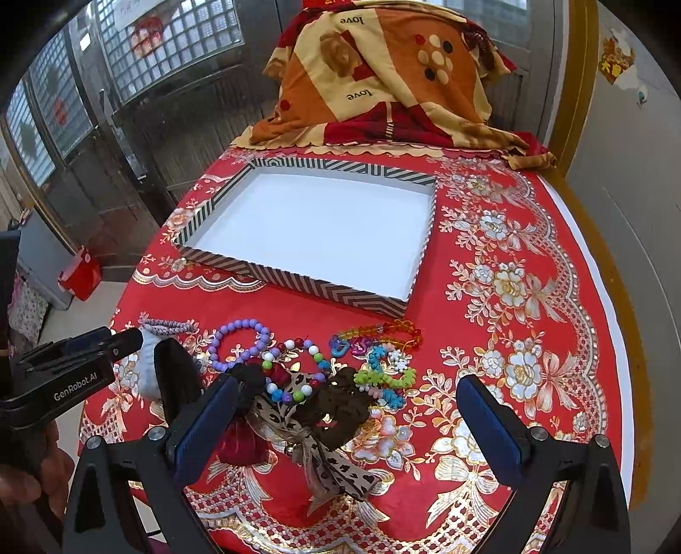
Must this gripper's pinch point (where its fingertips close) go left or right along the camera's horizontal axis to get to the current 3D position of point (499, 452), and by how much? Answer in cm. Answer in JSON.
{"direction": "right", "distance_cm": 5.1}

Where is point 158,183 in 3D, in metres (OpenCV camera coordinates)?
(-0.888, -0.569, 0.937)

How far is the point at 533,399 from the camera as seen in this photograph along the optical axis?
0.200m

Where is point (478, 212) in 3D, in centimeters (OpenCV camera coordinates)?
(20.4, -13.5, 34.3)

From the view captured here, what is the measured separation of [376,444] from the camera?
20.2 centimetres

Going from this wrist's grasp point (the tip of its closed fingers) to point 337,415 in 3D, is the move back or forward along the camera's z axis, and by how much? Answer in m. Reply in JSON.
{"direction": "forward", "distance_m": 0.072}

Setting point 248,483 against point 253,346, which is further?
point 253,346

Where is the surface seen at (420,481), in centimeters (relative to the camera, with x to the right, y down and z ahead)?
(6.6, 15.2, 17.9)

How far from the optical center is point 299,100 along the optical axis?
1.567 ft

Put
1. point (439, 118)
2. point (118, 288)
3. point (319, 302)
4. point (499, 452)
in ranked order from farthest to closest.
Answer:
1. point (118, 288)
2. point (439, 118)
3. point (319, 302)
4. point (499, 452)

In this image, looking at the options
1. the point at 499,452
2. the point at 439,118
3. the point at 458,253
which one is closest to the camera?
the point at 499,452

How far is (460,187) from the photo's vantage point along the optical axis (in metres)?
0.378

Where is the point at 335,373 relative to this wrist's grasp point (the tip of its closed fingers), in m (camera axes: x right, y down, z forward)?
(-0.008, 0.029, 0.107)

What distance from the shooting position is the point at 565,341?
0.223 m

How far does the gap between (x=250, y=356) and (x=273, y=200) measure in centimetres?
26.1

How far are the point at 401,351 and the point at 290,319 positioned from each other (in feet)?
0.391

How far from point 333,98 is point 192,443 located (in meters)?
0.664

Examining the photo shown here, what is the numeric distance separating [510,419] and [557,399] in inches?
8.54

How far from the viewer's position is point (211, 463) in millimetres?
196

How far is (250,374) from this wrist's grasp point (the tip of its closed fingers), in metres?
0.115

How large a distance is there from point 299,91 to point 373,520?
2.479 feet

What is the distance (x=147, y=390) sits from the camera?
0.698ft

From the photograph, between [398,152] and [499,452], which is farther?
[398,152]

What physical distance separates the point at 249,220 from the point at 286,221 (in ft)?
0.210

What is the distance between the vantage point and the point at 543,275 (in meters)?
0.274

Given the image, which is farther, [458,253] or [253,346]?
[458,253]

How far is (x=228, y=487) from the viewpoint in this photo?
0.184 meters
